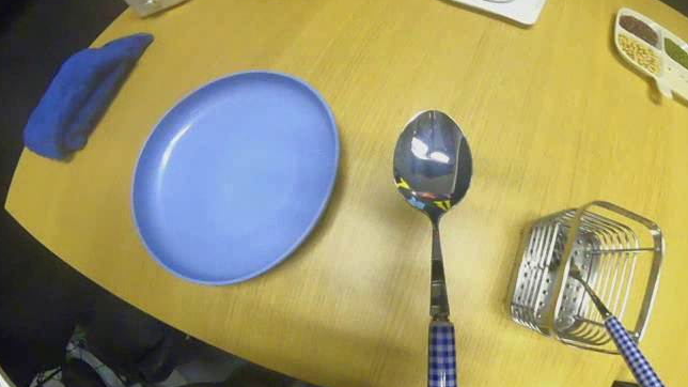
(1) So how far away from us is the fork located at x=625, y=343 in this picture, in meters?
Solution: about 0.145 m
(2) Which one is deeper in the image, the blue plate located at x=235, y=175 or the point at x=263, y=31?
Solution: the point at x=263, y=31
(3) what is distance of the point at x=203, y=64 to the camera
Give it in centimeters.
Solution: about 37.3 cm
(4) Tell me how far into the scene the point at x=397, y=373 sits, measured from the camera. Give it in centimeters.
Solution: about 25.2 cm
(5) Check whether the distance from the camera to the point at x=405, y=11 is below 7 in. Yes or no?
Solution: no
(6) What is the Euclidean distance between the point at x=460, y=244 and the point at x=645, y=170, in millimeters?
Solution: about 221 mm
